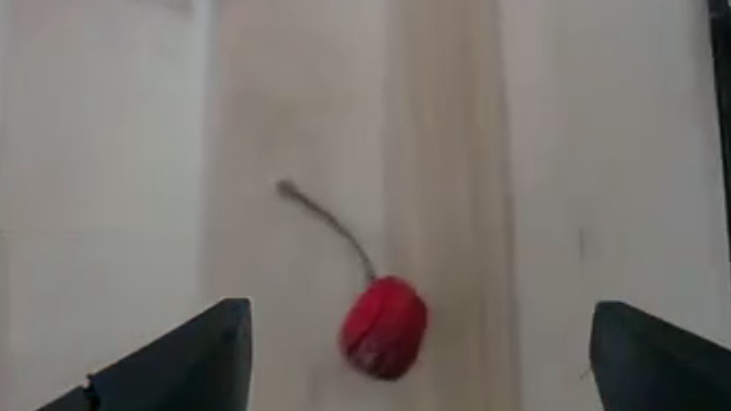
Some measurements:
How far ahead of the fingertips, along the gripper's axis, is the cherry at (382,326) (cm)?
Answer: 3.5
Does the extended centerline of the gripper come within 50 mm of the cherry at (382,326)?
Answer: Yes.
